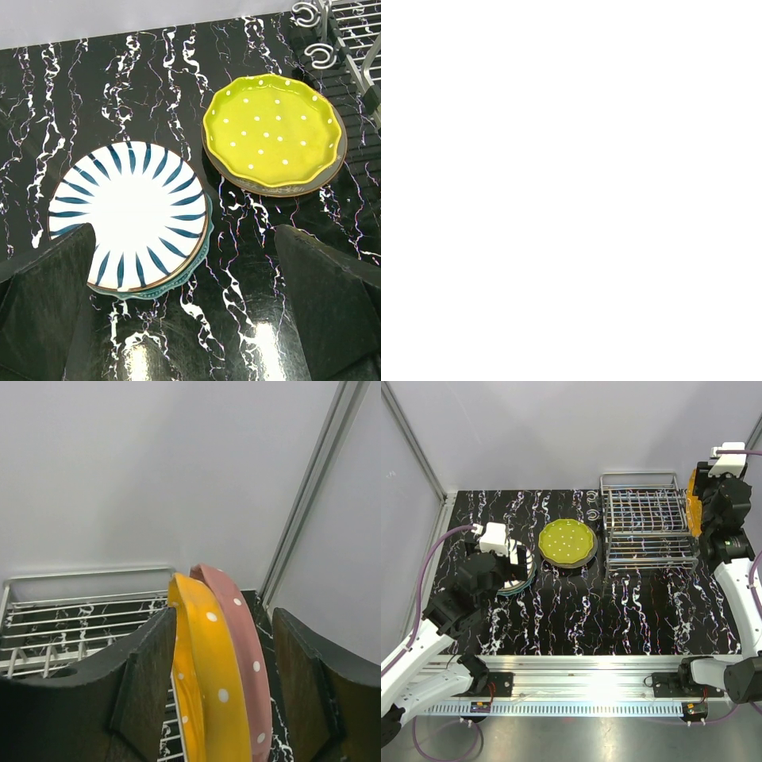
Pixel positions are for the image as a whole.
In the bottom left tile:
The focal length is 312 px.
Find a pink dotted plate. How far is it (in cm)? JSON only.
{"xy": [244, 643], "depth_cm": 20.5}
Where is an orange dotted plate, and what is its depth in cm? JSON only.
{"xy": [208, 674], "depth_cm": 16.3}
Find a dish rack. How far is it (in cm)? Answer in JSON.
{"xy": [73, 619], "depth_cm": 59.9}
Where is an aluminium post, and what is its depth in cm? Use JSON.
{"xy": [311, 484], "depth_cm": 53.8}
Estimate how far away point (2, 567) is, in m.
0.523
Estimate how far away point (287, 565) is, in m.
0.663
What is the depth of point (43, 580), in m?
0.565
